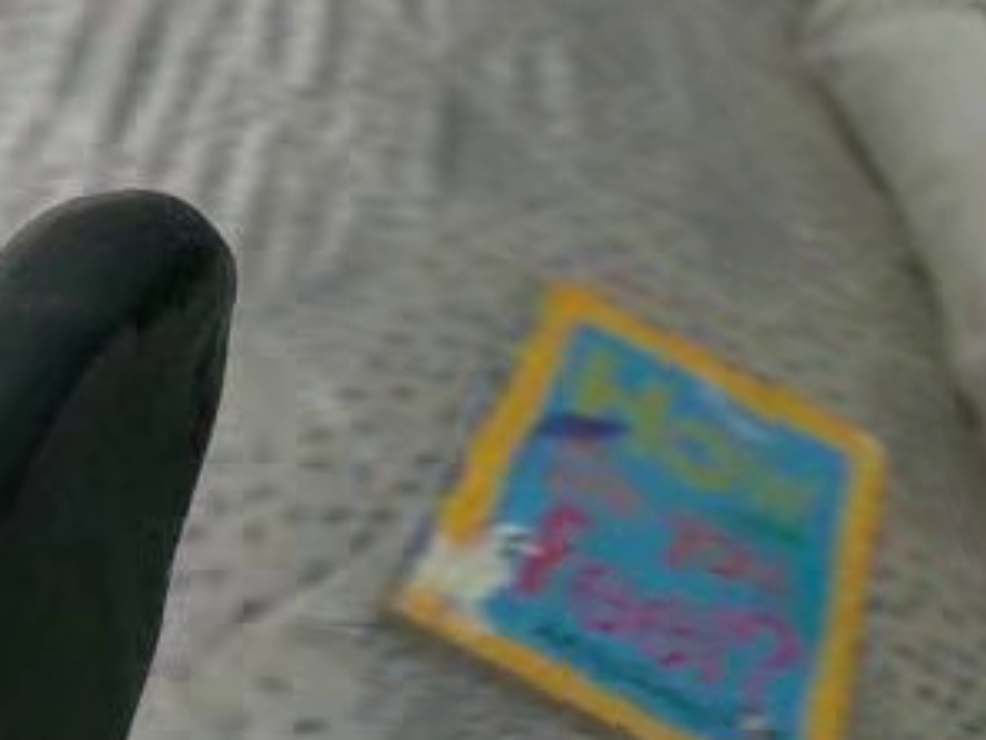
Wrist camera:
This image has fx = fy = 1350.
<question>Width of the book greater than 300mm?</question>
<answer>nope</answer>
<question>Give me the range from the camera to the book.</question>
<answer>I'd estimate 532mm.</answer>
